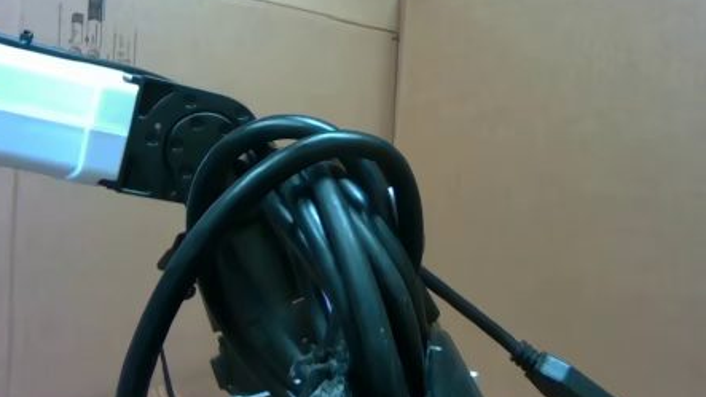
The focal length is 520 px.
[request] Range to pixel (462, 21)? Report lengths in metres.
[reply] Its depth is about 0.83 m.
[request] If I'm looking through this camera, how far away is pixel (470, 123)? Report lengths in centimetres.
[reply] About 82 cm.
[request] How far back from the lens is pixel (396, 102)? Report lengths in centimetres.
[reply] About 102 cm from the camera.
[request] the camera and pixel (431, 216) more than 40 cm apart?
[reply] yep
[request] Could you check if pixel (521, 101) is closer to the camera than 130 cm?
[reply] yep
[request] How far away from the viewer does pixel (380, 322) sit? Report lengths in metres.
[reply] Close to 0.08 m.
